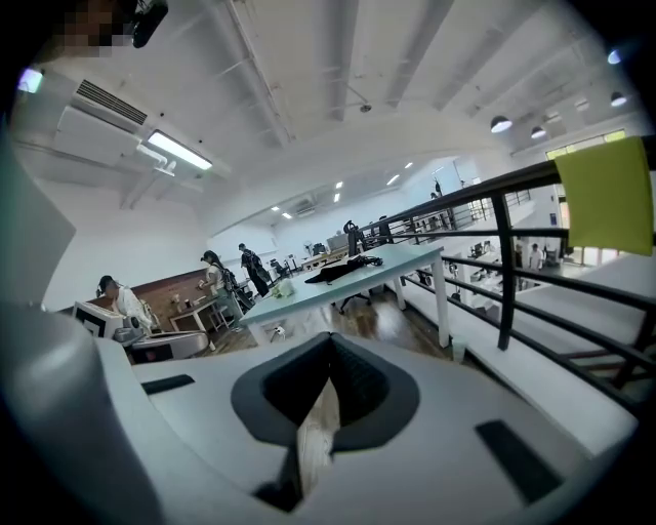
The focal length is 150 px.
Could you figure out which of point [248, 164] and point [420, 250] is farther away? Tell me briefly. For point [248, 164] versus point [420, 250], the deeper object is point [248, 164].
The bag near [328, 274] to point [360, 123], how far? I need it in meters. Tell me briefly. A string stretched from the bag near [328, 274] to point [360, 123] would measure 3.94 m.
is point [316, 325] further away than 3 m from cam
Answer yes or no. no
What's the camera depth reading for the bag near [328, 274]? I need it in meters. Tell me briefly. The bag near [328, 274] sits 0.99 m from the camera.
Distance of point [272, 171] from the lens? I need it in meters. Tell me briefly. Point [272, 171] appears at a camera distance of 3.11 m.
